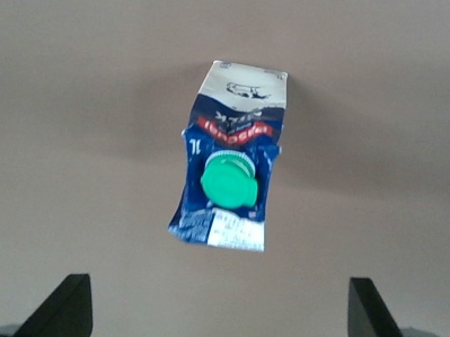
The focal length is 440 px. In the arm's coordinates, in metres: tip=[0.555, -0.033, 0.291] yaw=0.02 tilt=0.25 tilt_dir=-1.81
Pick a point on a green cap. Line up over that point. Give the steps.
Green cap: pixel (229, 183)
Where the gripper would land: (243, 174)
Error right in the picture ≈ -0.008 m
Error up in the picture ≈ -0.007 m
Picture right, in the arm's axes = (cos(yaw), sin(yaw)) = (cos(0.02), sin(0.02)) = (1.000, 0.020)
Picture up, in the arm's axes = (-sin(yaw), cos(yaw)) = (-0.020, 1.000)
Move = error right × picture right + error up × picture up = -0.008 × (1.000, 0.020) + (-0.007) × (-0.020, 1.000) = (-0.008, -0.007) m
Goal = tip + move = (0.555, -0.033) + (-0.008, -0.007) = (0.547, -0.040) m
Length of the move = √((-0.008)² + (-0.007)²) = 0.011 m
Lined up before the move (within 0.02 m)? 0.011 < 0.02, so yes
